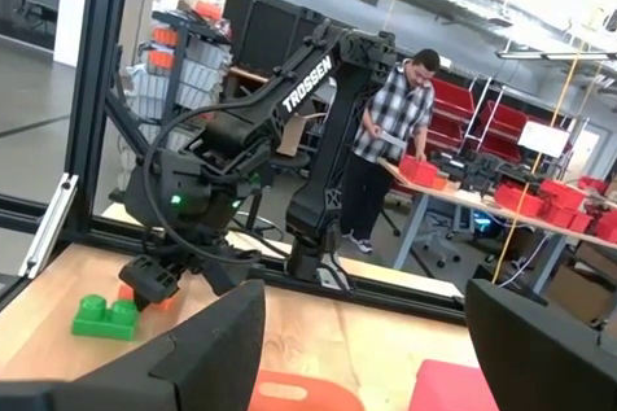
width of the green block: 3.7 centimeters
approx. length of the green block: 6.3 centimeters
